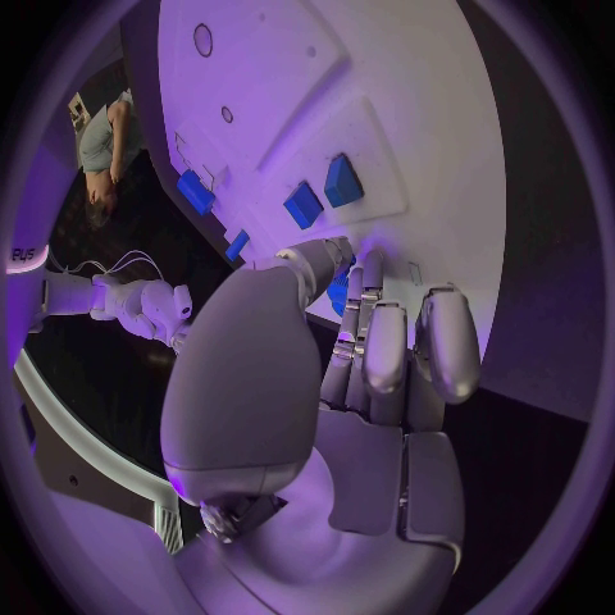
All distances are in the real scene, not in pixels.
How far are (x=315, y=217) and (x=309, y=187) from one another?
17 millimetres

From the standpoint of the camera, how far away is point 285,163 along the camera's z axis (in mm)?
110

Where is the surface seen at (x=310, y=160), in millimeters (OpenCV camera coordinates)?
(1, -72, 91)

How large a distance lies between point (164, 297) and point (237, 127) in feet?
1.071

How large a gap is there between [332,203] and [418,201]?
4.8cm

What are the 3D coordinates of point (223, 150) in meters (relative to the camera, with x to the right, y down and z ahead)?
(-0.087, -0.128, 0.136)

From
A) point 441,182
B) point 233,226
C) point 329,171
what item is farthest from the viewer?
point 233,226

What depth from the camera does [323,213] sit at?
0.397 feet

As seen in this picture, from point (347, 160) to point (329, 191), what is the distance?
0.019 metres

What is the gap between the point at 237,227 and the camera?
0.247 meters

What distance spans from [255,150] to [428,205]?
12.2 cm

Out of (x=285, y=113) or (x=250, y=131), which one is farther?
(x=250, y=131)

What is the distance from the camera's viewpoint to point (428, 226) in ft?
0.274

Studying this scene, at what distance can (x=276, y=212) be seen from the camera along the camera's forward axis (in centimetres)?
16.8

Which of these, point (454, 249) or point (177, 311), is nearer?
point (454, 249)

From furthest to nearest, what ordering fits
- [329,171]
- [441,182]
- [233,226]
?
[233,226]
[329,171]
[441,182]

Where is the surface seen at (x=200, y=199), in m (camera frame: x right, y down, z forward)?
(-0.163, -0.131, 0.211)

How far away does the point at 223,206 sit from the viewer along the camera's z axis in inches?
9.50

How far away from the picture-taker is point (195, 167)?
16.6cm

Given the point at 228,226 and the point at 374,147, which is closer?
the point at 374,147

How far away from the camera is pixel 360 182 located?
0.275 ft

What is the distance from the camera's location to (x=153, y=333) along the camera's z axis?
0.301 meters
